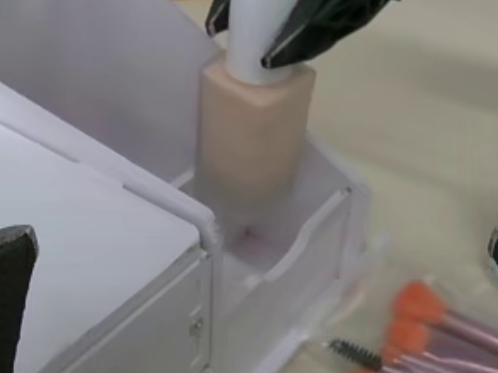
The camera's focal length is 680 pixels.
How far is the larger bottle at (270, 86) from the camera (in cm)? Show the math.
Real size ≈ 4.3 cm
Opposite edges: (202, 75), (311, 93)
Apparent size = √((311 − 202)² + (93 − 75)²) = 110 px
Depth = focal length × real size ÷ apparent size = 680 × 4.3 ÷ 110 = 26.6 cm
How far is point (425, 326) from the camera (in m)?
0.31
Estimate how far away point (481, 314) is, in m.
0.33
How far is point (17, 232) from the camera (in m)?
0.09
